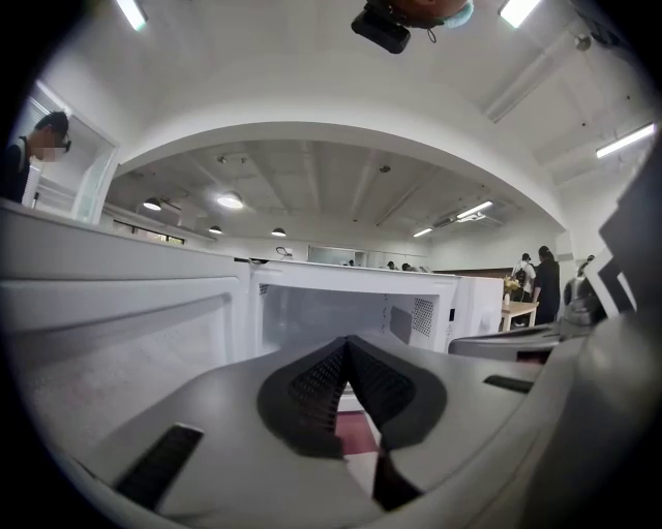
Which one is less deep in the scene, pixel (307, 317) or pixel (269, 286)?
Answer:
pixel (269, 286)
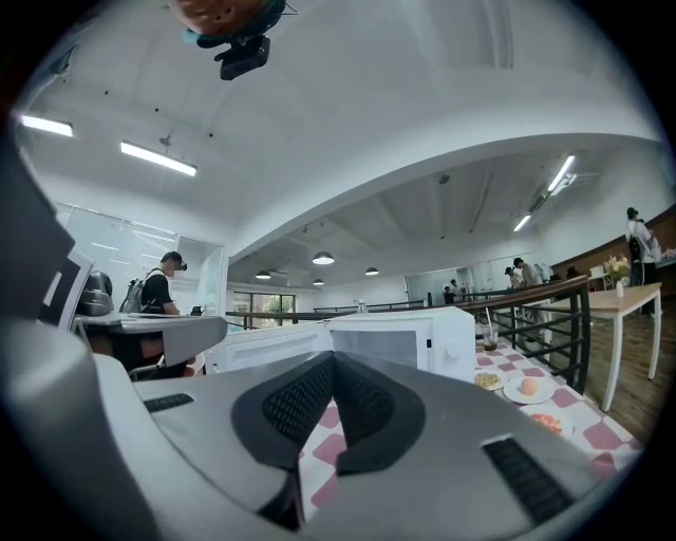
Which one is less deep in the scene, pixel (206, 308) or pixel (236, 136)?
Answer:
pixel (236, 136)
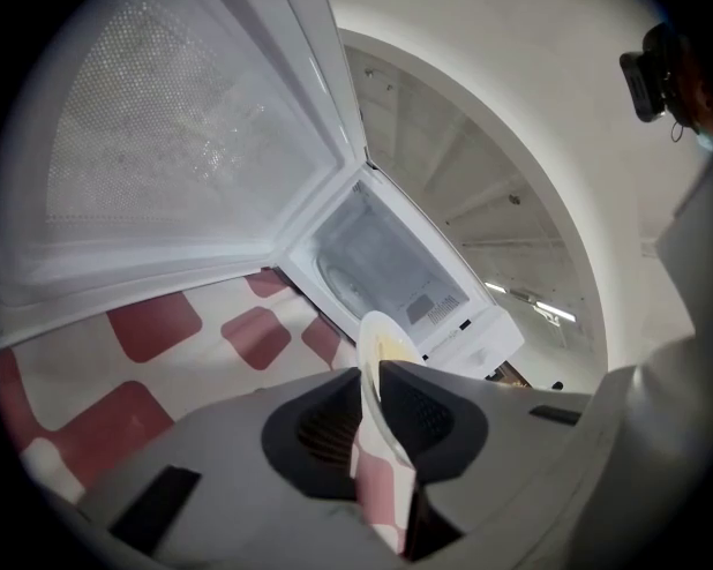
Which one is less deep in the scene, pixel (412, 308) or pixel (306, 277)?
Answer:
pixel (306, 277)
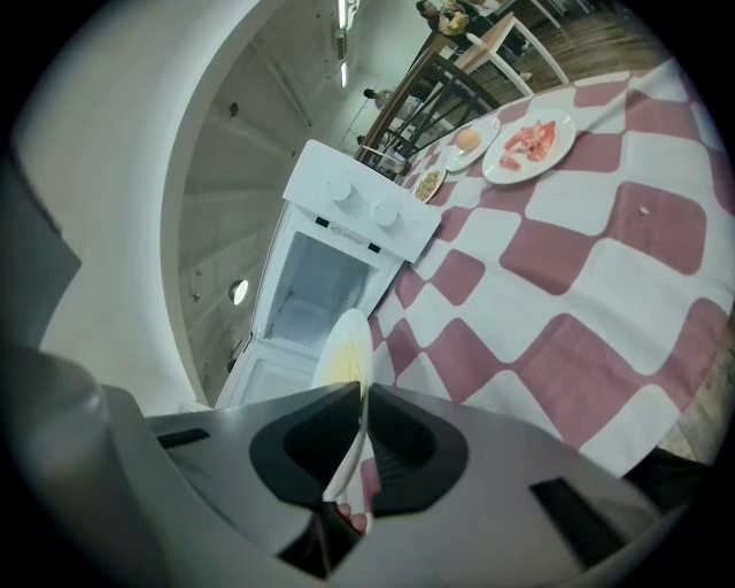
Which one is less deep in the scene, pixel (242, 292) or pixel (309, 407)?
Answer:
pixel (309, 407)
